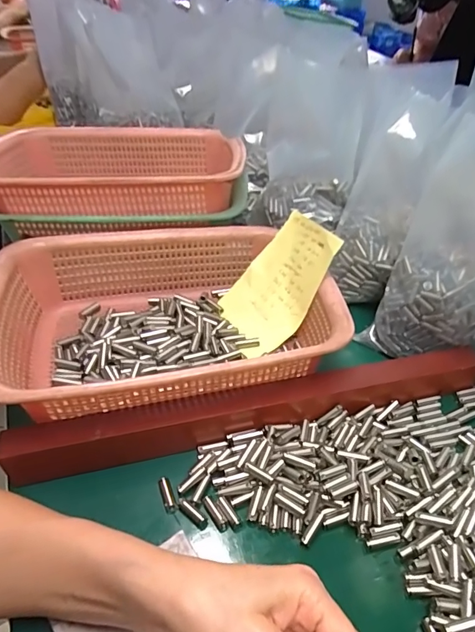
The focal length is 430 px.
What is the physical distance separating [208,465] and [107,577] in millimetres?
122

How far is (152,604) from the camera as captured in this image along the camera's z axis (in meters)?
0.193

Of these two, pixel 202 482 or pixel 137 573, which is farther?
pixel 202 482

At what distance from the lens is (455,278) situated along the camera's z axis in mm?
381

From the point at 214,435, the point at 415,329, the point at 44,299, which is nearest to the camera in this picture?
the point at 214,435

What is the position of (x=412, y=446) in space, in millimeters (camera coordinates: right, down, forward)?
(146, 109, 330)

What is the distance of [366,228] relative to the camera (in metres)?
0.476

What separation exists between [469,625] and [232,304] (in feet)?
1.167

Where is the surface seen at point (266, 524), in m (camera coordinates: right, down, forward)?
(0.021, 0.149, 0.284)

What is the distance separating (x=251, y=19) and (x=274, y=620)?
93.5 centimetres

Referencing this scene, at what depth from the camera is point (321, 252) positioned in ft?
1.391

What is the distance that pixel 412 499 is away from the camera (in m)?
0.286

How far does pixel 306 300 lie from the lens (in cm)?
42.7

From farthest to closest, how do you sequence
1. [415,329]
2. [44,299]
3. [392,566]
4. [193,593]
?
[44,299]
[415,329]
[392,566]
[193,593]

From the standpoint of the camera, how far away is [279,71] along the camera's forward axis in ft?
1.893

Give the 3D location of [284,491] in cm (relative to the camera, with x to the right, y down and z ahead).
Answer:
(3.5, 13.0, 29.5)

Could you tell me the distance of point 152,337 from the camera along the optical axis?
0.419 meters

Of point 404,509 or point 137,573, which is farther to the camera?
point 404,509

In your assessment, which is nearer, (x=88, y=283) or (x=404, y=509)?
(x=404, y=509)

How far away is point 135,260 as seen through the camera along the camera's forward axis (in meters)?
0.481

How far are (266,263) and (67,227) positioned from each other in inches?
8.57

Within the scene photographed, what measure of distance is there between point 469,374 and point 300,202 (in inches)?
10.88

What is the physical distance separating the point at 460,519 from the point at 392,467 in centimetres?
5.7
